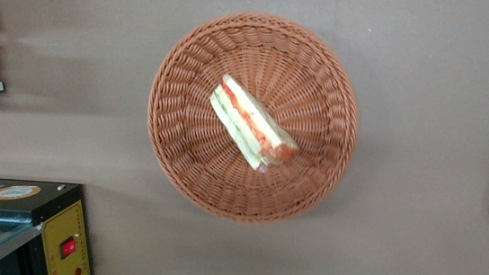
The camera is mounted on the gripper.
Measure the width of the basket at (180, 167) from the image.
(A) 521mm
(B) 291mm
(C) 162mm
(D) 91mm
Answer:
(B)
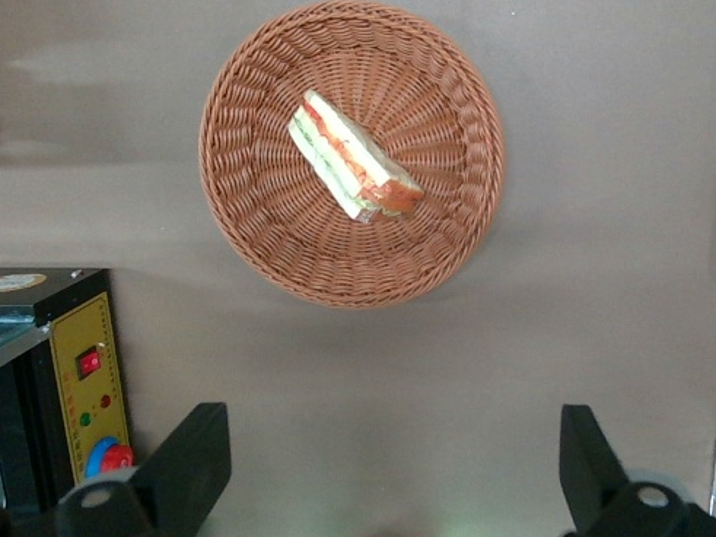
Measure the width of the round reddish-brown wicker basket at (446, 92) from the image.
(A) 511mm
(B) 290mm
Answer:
(B)
